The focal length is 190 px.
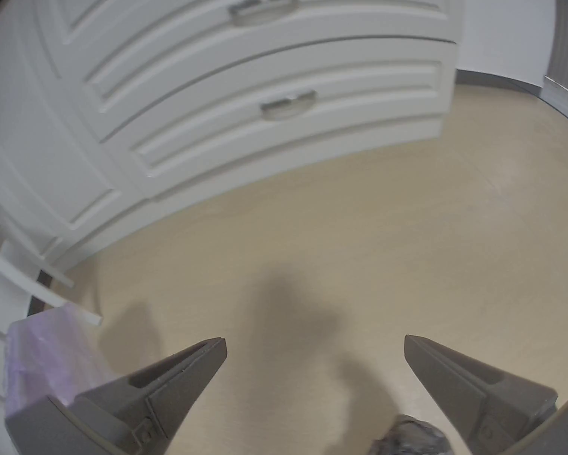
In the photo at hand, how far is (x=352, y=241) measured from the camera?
31.1cm

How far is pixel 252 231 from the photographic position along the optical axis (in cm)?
39.1

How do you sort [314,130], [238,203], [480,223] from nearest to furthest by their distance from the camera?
[480,223] < [314,130] < [238,203]

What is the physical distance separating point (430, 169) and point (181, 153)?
0.553m

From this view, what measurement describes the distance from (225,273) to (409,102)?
0.534 meters

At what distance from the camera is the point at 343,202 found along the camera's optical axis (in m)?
0.368

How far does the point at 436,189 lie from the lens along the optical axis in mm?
323

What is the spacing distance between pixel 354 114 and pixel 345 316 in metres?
0.394

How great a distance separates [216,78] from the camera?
29.3 cm

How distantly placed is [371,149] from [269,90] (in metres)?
0.285

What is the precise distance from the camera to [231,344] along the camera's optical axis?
0.865 ft

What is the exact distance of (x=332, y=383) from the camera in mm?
193

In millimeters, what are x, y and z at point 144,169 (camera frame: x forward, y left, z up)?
(398, 325, 137)

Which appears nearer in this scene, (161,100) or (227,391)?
(227,391)

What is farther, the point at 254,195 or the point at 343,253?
the point at 254,195

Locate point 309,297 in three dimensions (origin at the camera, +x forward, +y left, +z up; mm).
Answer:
(275, -36, -104)

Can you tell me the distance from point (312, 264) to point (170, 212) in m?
0.440

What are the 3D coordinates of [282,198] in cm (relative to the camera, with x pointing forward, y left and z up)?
(42.5, 0.4, 6.3)

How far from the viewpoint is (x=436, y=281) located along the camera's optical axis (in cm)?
22.5

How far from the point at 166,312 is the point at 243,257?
0.635 ft

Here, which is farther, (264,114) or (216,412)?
(264,114)

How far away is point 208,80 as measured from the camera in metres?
0.294

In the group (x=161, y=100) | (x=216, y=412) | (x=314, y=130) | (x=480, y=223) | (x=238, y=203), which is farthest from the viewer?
(x=238, y=203)
